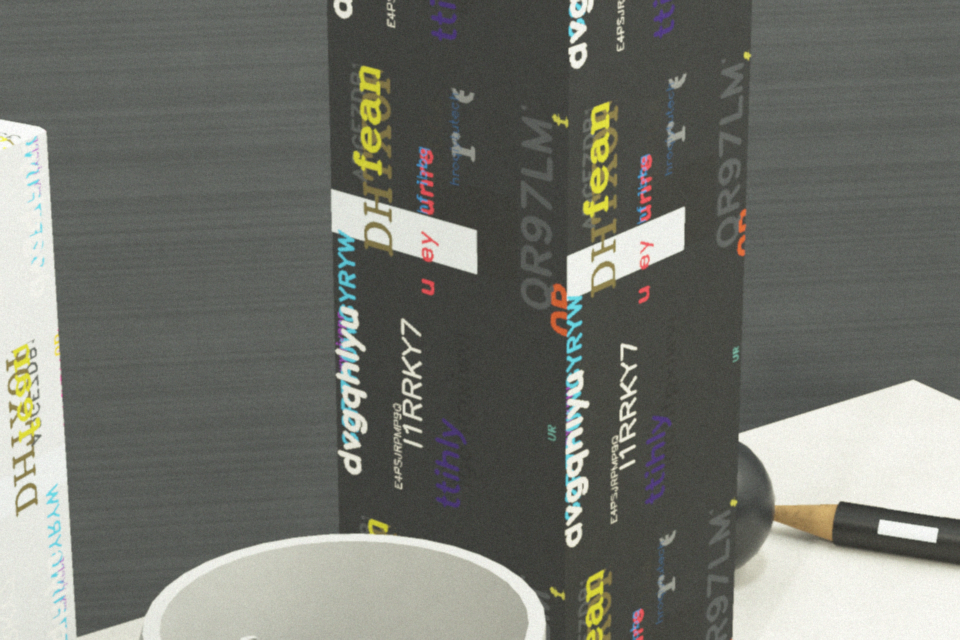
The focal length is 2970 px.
Prompt: Work out how much farther the surface at (662, 417) lies from the camera than the surface at (58, 392) does. Use millimeters. A rough figure will do. Just the number.
Response: 164

Prompt: How far is the surface at (493, 312) from me, looking through this camera? Use millimeters. A rough figure will do. Just the number.
Response: 668

Prompt: I want to know how far the surface at (499, 73) is from the surface at (48, 439). Use millimeters. A rough figure will do. Just the number.
Response: 162

Prompt: Camera distance of the surface at (396, 103)? Use millimeters. A rough figure will do. Just the number.
Response: 669

Prompt: How far is the surface at (271, 192) from me, looking through this camera? Use millimeters. A rough figure will do. Just the number.
Response: 1056

